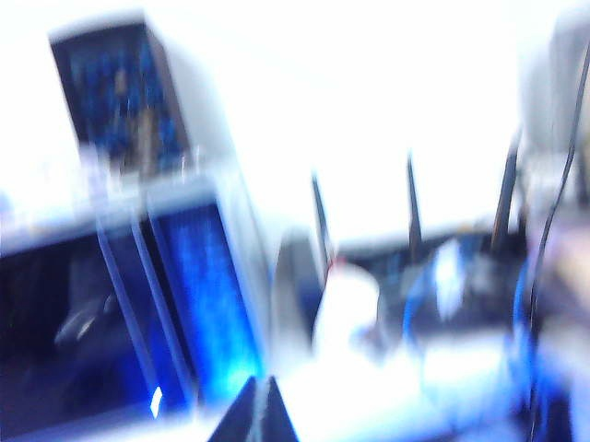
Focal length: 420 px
Question: Tell me how far into the scene the point at (4, 43) sits, measured from the camera. [centimeters] Just the number.
Answer: 95

Question: Could you check which is nearer to the camera, the point at (312, 340) or the button panel @ (207, 298)?
Answer: button panel @ (207, 298)

Question: How far is the point at (233, 358) from where the picture was taken (centimeters)? Just the number.
Answer: 50

Question: Which is closer to the camera if you compare the point at (205, 54) and the point at (571, 201)?
Answer: point at (571, 201)

Question: The point at (467, 286) is how far from the camera (centimeters)? Just the number.
Answer: 56

Question: Distance from camera to the point at (303, 104): does it exceed 40 centimeters?
Answer: Yes

